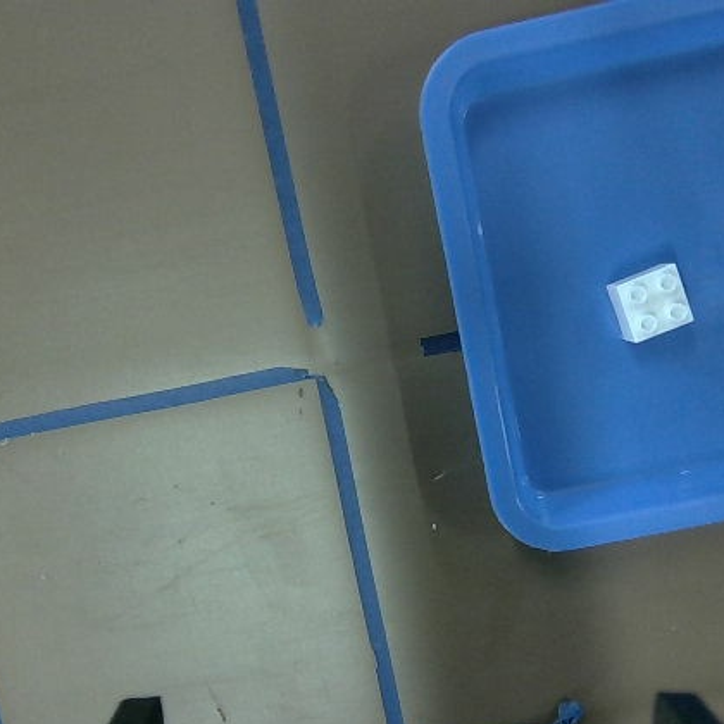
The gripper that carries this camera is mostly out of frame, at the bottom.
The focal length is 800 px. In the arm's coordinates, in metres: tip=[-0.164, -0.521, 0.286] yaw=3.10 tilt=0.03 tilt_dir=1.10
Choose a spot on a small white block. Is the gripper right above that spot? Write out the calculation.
Small white block: pixel (650, 305)
Going straight down, the gripper lands at: (383, 445)
Offset right in the picture: about 0.139 m
Offset up in the picture: about 0.075 m
Picture right, in the arm's axes = (cos(yaw), sin(yaw)) = (cos(3.10), sin(3.10)) = (-0.999, 0.042)
Picture up, in the arm's axes = (-sin(yaw), cos(yaw)) = (-0.042, -0.999)
Move = offset right * picture right + offset up * picture up = 0.139 * (-0.999, 0.042) + 0.075 * (-0.042, -0.999) = (-0.142, -0.069) m
New position = tip + move = (-0.164, -0.521) + (-0.142, -0.069) = (-0.306, -0.590) m
Distance to move = sqrt((-0.142)^2 + (-0.069)^2) = 0.158 m
Lined up (within 0.02 m)? 0.158 >= 0.02, so no
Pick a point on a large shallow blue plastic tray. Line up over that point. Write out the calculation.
Large shallow blue plastic tray: pixel (609, 142)
Going straight down, the gripper lands at: (383, 445)
Offset right in the picture: about 0.120 m
Offset up in the picture: about 0.159 m
Picture right, in the arm's axes = (cos(yaw), sin(yaw)) = (cos(3.10), sin(3.10)) = (-0.999, 0.042)
Picture up, in the arm's axes = (-sin(yaw), cos(yaw)) = (-0.042, -0.999)
Move = offset right * picture right + offset up * picture up = 0.120 * (-0.999, 0.042) + 0.159 * (-0.042, -0.999) = (-0.127, -0.154) m
New position = tip + move = (-0.164, -0.521) + (-0.127, -0.154) = (-0.291, -0.675) m
Distance to move = sqrt((-0.127)^2 + (-0.154)^2) = 0.200 m
Already lined up (within 0.02 m)? 0.200 >= 0.02, so no
